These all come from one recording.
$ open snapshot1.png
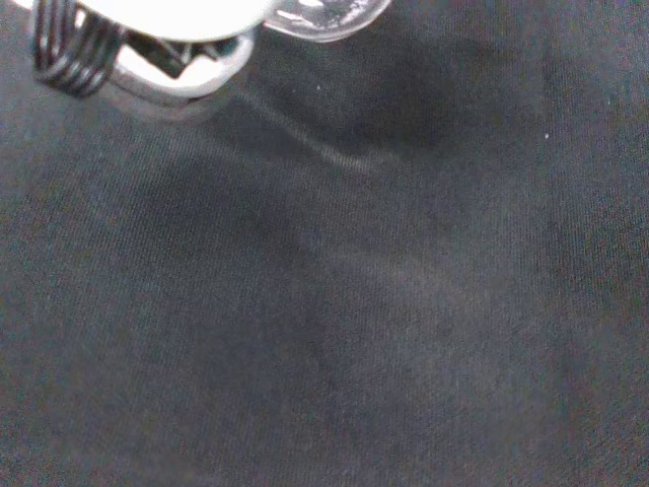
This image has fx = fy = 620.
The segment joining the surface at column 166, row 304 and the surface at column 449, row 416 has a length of 0.06 meters.
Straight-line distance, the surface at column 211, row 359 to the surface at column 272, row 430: 0.02 meters.
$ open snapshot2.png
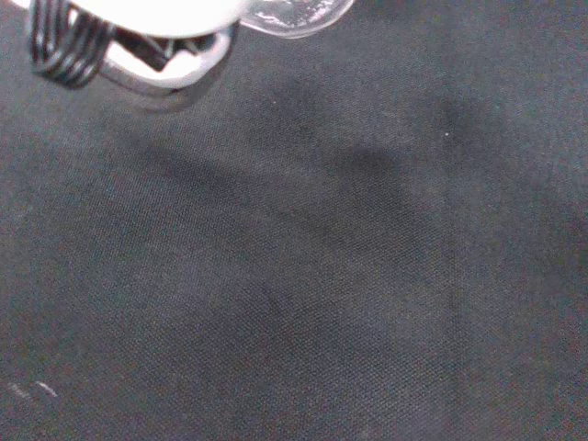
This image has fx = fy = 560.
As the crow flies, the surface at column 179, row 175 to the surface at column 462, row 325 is 0.09 meters.
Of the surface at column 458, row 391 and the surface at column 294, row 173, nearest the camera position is the surface at column 458, row 391.
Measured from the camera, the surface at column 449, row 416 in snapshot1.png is 0.12 meters away.
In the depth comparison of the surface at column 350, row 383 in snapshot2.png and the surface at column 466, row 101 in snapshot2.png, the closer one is the surface at column 350, row 383 in snapshot2.png.
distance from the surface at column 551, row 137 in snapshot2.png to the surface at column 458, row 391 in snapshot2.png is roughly 0.09 meters
